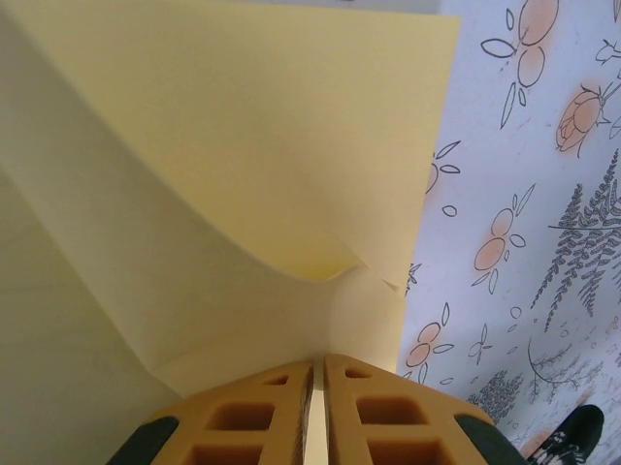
Tell me the distance from the viewpoint to point (475, 420). No need to be exact.
Answer:
6 cm.
Is point (181, 367) farther from the camera than point (496, 192), or is it the other way around?
Answer:
Point (496, 192).
Can you tell how far point (549, 150) is from the camera? No need to be exact.
Answer:
11 cm.
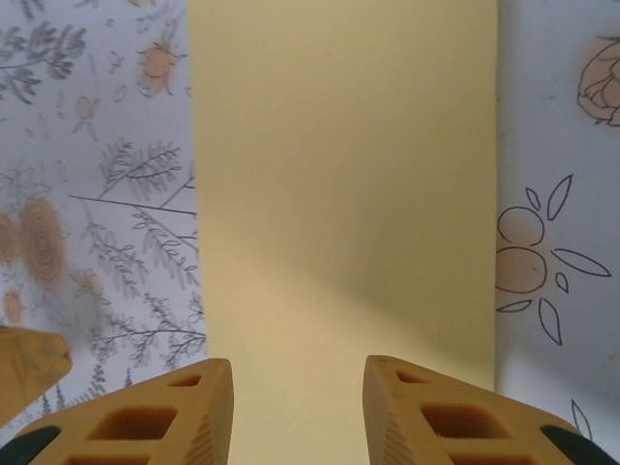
Tell me the distance from the viewpoint to point (413, 223). No need to be exact.
Answer:
11 cm.
Is point (145, 158) farther from the camera than point (211, 73), or is it the other way around?
Answer:
Point (145, 158).
Can you tell how far point (283, 34) is from the camera? No need to be exact.
Answer:
12 cm.
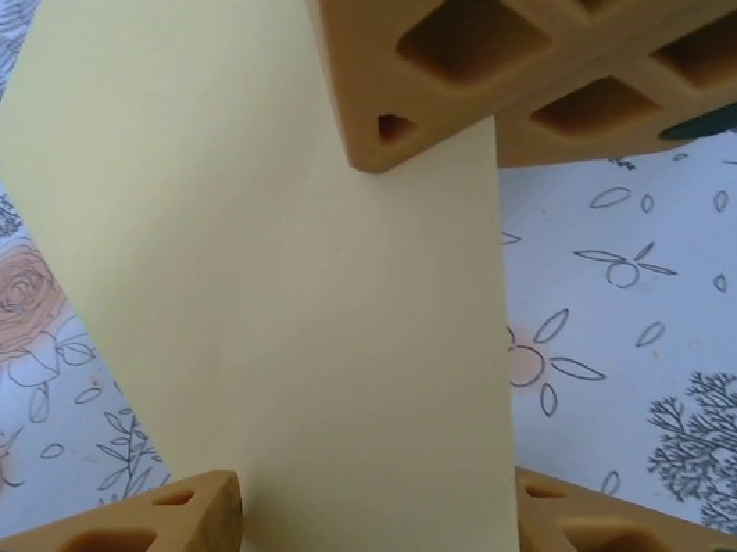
Tell me the distance from the viewpoint to point (7, 21). No need to be exact.
Answer:
24 cm.
Is point (605, 534) farther from the camera than point (605, 239), or is it the other way around?
Answer:
Point (605, 239).
Can you tell how far point (568, 493) is from the camera? No need to be exact.
Answer:
8 cm.
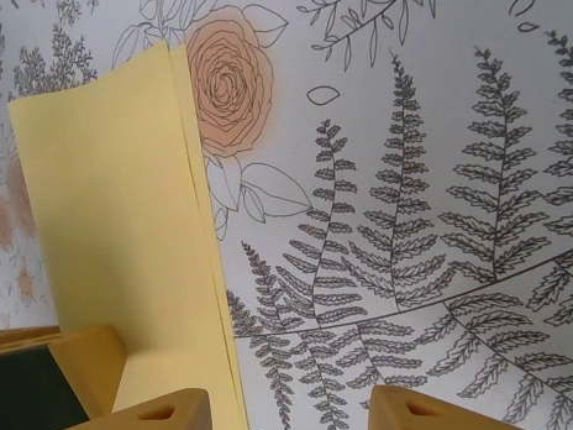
Tell me the distance from the viewpoint to point (540, 289). No need to be exact.
Answer:
9 cm.
Is point (54, 45) farther from the camera than point (477, 197), or is it the other way around?
Answer:
Point (54, 45).
Can you tell how far point (59, 140) is from the camera? No need to be exact.
Answer:
20 cm.
